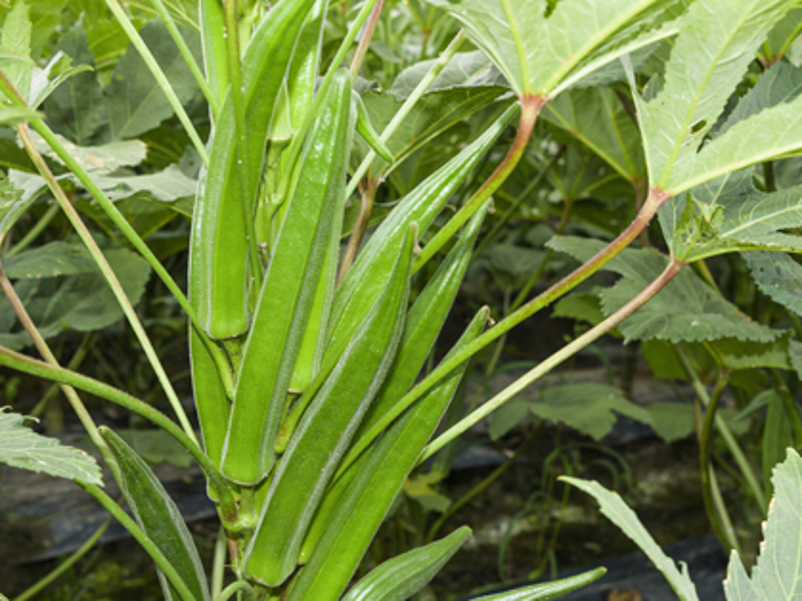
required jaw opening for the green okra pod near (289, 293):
1.8 cm
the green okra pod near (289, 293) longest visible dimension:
14.7 cm
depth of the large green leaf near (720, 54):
28.5 cm
